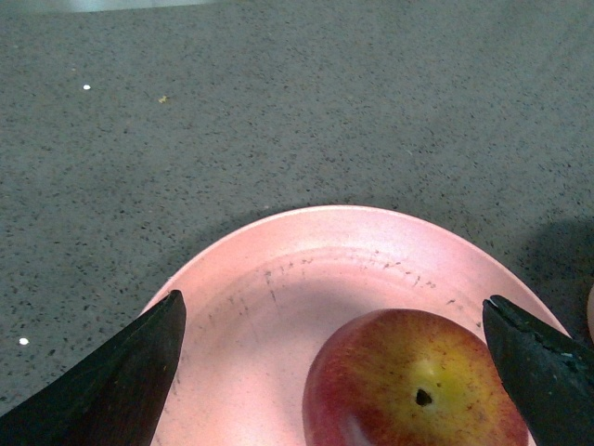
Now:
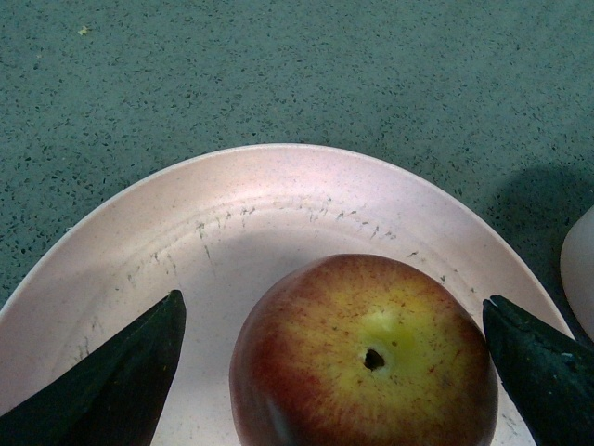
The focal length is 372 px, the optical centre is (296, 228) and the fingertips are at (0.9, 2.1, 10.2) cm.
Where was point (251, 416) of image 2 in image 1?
[325, 441]
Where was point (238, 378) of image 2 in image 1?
[314, 410]
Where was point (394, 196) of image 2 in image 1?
[434, 250]
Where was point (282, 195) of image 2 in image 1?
[336, 247]
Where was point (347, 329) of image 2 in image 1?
[401, 373]
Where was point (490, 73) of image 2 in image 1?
[517, 132]
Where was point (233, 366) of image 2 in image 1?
[307, 399]
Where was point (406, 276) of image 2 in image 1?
[446, 329]
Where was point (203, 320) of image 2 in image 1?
[272, 356]
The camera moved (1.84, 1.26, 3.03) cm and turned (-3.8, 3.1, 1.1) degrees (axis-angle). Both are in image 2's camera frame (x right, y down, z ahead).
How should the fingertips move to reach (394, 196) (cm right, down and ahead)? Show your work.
Same point in image 1: (434, 250)
Lens distortion: small
Without the rotation = (434, 250) rotated by (3.8, -3.1, -1.1) degrees = (411, 223)
Disparity in y = 223 − 196 = 27 px
Pixels from centre = 223 − 228 = -5 px
Depth = (focal length × move down − pixels from centre × move ahead) ÷ disparity = (372 × 1.26 − (-5) × 3.03) ÷ 27 = (468.72 − (-15.15)) ÷ 27 = 483.87 ÷ 27 = 17.9 cm
Right of the camera = (x − centre x) × depth ÷ focal length = (394 − 296) × 17.9 ÷ 372 = 4.7 cm
Down from the camera = (y − centre y) × depth ÷ focal length = (196 − 228) × 17.9 ÷ 372 = -1.5 cm
Offset = (right, down, depth) − fingertips = (4.7, -1.5, 17.9) − (0.9, 2.1, 10.2) = (3.8, -3.6, 7.7) cm
If I closed now, would that point be between the fingertips? no
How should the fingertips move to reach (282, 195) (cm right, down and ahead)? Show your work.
Same point in image 1: (336, 247)
Lens distortion: small
Without the rotation = (336, 247) rotated by (3.8, -3.1, -1.1) degrees = (316, 222)
Disparity in x = 316 − 282 = 34 px
Pixels from centre = 316 − 296 = 20 px
Depth = (focal length × move right − pixels from centre × move ahead) ÷ disparity = (372 × 1.84 − 20 × 3.03) ÷ 34 = (684.48 − 60.6) ÷ 34 = 623.88 ÷ 34 = 18.3 cm
Right of the camera = (x − centre x) × depth ÷ focal length = (282 − 296) × 18.3 ÷ 372 = -0.7 cm
Down from the camera = (y − centre y) × depth ÷ focal length = (195 − 228) × 18.3 ÷ 372 = -1.6 cm
Offset = (right, down, depth) − fingertips = (-0.7, -1.6, 18.3) − (0.9, 2.1, 10.2) = (-1.6, -3.7, 8.1) cm
If I closed now, would that point be between the fingertips? no
